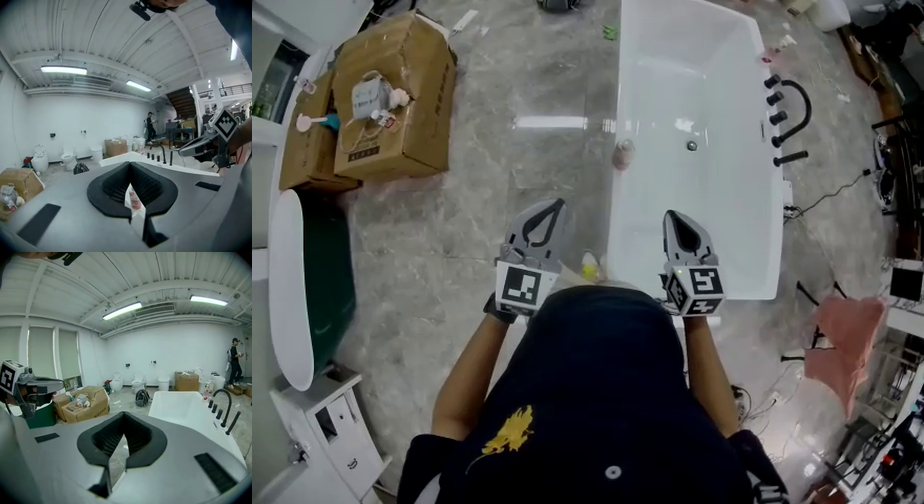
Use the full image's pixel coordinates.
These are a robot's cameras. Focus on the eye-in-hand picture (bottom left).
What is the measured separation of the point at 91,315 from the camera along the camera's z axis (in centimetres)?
173.5

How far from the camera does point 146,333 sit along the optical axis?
106.54 inches

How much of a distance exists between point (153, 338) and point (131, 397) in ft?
7.860

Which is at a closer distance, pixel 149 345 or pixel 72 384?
pixel 72 384

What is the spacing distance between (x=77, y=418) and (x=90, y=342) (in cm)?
290.4

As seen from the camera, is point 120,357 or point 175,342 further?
point 120,357

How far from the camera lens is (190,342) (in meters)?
2.078

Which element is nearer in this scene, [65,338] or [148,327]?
[65,338]

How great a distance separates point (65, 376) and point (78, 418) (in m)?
1.817

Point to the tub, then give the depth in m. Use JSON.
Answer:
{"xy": [184, 405], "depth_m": 1.017}

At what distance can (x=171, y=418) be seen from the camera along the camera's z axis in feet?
3.436

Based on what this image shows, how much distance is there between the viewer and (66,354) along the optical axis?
205.2 centimetres

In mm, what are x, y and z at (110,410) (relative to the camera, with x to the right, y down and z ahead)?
(-397, 828, 1804)

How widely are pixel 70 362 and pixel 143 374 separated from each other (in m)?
2.737

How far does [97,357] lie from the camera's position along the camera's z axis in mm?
3108

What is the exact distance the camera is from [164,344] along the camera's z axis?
253.3 centimetres

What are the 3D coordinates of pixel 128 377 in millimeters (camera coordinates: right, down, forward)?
(104, -35, 3491)

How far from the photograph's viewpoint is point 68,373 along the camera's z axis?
2138 mm
